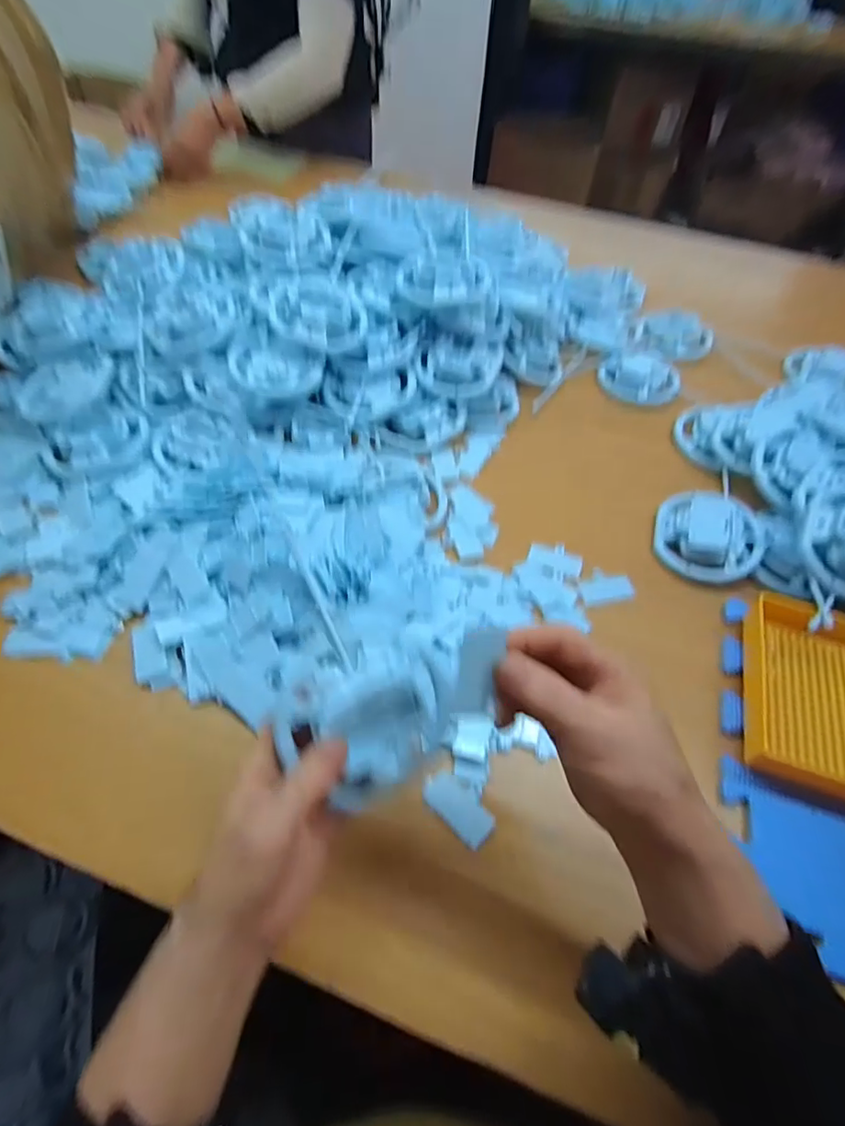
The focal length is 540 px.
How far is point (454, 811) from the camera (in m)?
0.39
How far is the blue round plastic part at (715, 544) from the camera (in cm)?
53.9
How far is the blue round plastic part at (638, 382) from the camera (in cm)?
70.4
